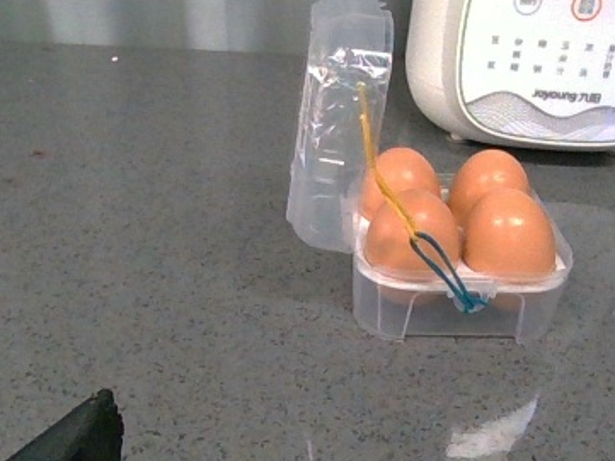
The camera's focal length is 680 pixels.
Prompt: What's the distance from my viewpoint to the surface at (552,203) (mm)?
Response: 445 millimeters

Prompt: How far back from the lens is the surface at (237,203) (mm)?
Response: 431 millimeters

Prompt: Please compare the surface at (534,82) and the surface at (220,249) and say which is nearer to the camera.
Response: the surface at (220,249)

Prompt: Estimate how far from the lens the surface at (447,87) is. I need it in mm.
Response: 483 millimeters

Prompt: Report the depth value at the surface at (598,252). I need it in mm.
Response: 391 millimeters

